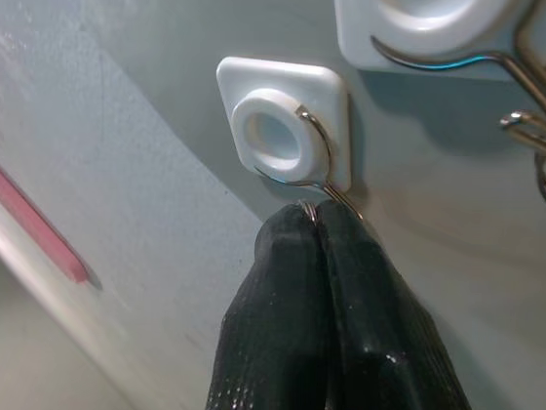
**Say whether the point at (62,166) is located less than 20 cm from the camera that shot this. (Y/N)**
N

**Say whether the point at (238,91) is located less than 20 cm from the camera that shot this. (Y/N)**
Y

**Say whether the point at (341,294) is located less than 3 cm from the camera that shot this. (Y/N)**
N

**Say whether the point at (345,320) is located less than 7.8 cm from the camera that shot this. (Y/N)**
Y

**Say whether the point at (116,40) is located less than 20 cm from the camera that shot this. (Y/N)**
Y

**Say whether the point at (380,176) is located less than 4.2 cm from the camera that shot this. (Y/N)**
N

